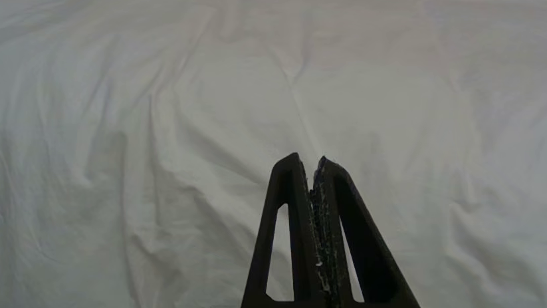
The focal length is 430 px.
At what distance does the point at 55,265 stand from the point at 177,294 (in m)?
0.125

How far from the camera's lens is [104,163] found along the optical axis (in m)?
0.399

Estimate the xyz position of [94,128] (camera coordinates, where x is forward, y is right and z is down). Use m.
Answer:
(0.410, -0.170, -0.024)

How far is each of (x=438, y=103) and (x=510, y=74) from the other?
11.1 centimetres

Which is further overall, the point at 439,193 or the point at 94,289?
the point at 94,289

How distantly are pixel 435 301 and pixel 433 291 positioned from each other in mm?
10

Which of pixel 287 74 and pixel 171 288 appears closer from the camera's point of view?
pixel 171 288

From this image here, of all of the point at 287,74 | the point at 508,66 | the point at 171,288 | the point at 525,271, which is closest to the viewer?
the point at 525,271

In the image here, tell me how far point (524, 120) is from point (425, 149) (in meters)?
0.109

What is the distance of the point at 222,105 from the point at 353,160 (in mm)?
132

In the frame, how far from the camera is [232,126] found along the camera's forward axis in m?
0.395

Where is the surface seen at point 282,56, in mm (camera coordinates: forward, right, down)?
(473, 9, -104)

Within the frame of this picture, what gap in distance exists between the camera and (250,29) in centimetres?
55.5

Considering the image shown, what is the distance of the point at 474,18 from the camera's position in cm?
65.2

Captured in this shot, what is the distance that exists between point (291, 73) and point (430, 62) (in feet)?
0.542

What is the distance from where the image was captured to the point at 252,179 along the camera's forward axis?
0.375 m

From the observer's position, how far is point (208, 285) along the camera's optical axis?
1.277 ft

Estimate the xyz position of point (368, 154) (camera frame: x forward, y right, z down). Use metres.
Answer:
(0.380, 0.083, 0.001)

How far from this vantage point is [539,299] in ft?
1.144

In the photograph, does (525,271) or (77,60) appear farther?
(77,60)

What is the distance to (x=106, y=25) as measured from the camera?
0.548 meters

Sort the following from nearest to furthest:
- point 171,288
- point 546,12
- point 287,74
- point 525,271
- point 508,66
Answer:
point 525,271 → point 171,288 → point 287,74 → point 508,66 → point 546,12

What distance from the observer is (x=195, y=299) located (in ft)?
1.304
